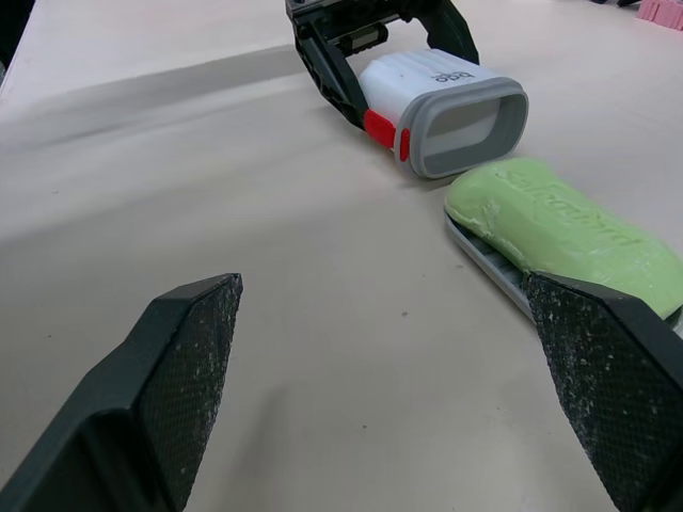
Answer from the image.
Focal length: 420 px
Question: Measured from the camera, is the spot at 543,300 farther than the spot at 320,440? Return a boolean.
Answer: false

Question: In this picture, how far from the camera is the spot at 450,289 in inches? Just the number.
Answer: 6.5

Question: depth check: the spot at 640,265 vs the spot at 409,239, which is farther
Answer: spot at 409,239

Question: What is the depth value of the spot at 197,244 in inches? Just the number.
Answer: 7.7

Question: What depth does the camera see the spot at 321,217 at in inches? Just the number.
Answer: 8.1

